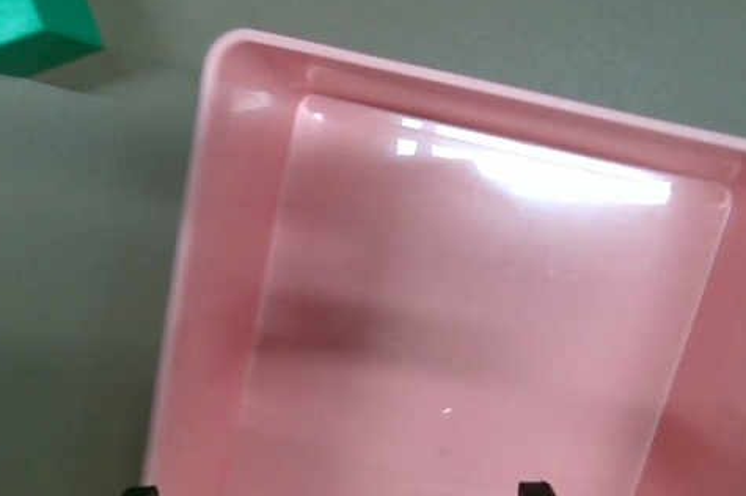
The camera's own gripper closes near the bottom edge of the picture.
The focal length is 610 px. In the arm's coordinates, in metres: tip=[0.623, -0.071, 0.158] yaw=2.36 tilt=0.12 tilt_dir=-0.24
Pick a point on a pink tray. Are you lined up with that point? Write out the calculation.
Pink tray: at (456, 289)
Going straight down, the gripper lands at: (387, 332)
Gap right in the image ≈ 0.035 m
Gap up in the image ≈ 0.024 m
Image right, in the arm's axes = (cos(yaw), sin(yaw)) = (cos(2.36), sin(2.36)) = (-0.710, 0.704)
Image up, in the arm's axes = (-sin(yaw), cos(yaw)) = (-0.704, -0.710)
Move = gap right * image right + gap up * image up = 0.035 * (-0.710, 0.704) + 0.024 * (-0.704, -0.710) = (-0.042, 0.008) m
Target = tip + move = (0.623, -0.071) + (-0.042, 0.008) = (0.581, -0.063) m
Length of the move = sqrt((-0.042)^2 + 0.008^2) = 0.043 m
Lined up (within 0.02 m)? 0.043 >= 0.02, so no
